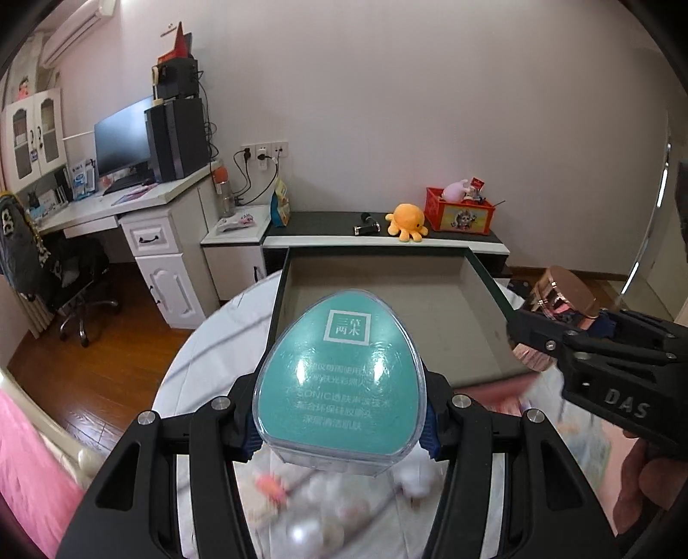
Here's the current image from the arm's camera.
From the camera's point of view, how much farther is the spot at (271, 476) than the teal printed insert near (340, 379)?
approximately 3.7 inches
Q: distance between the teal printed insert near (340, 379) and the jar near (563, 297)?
approximately 4.8 inches
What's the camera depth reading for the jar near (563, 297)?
approximately 4.0 inches
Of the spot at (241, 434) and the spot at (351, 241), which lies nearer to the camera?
the spot at (241, 434)
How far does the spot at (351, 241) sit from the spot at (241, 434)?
approximately 42.7 inches
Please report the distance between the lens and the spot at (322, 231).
approximately 47.3 inches
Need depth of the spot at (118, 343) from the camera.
approximately 43.4 inches
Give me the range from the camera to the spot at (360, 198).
approximately 53.3 inches
